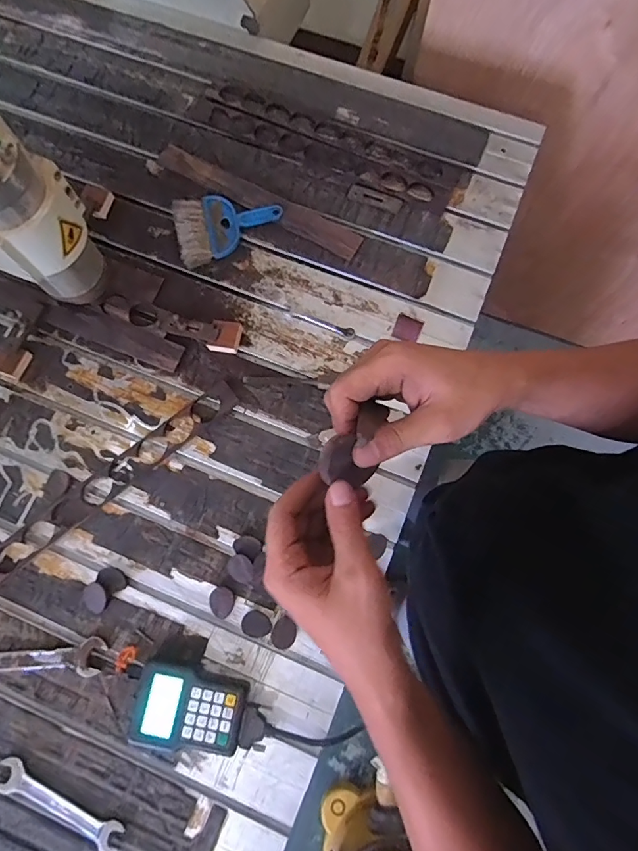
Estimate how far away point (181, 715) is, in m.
0.624
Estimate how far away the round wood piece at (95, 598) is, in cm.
68.1
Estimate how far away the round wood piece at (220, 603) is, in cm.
68.5
